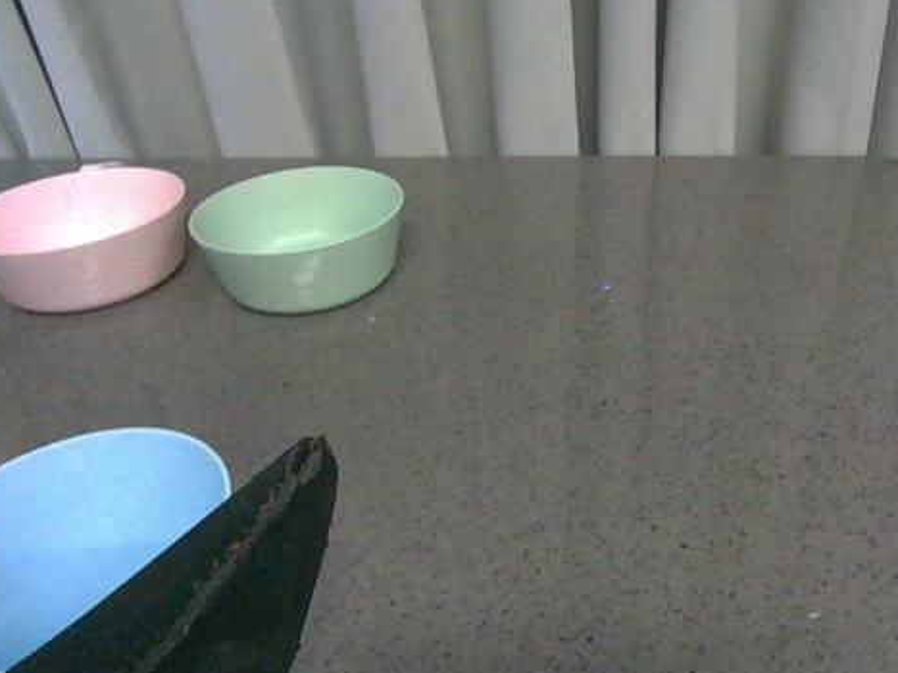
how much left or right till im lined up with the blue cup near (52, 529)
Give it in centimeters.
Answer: Left: 14.8 centimeters
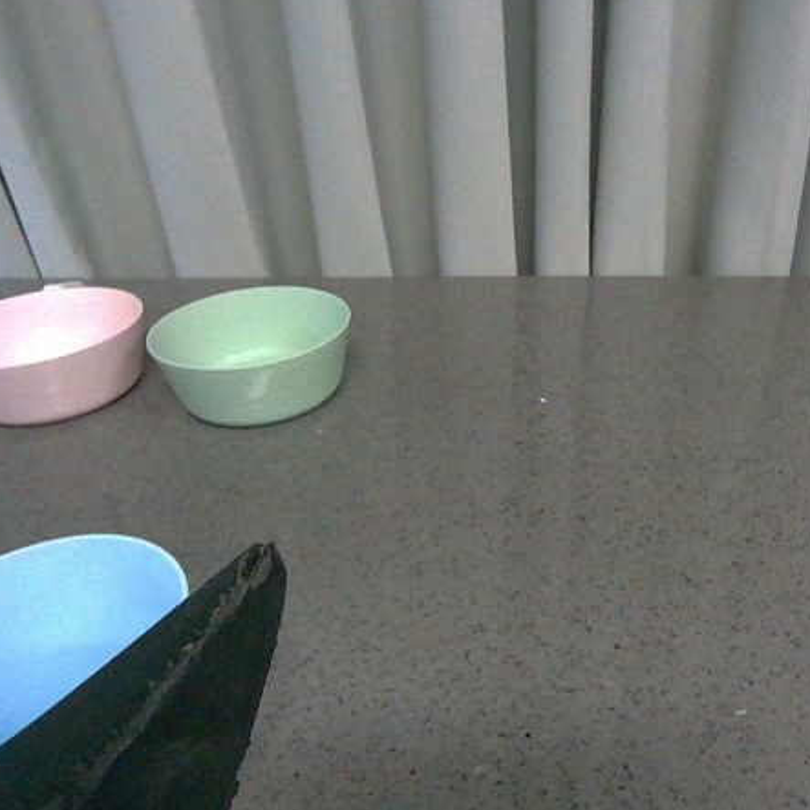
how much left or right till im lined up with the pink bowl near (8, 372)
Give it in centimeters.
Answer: Left: 27.5 centimeters
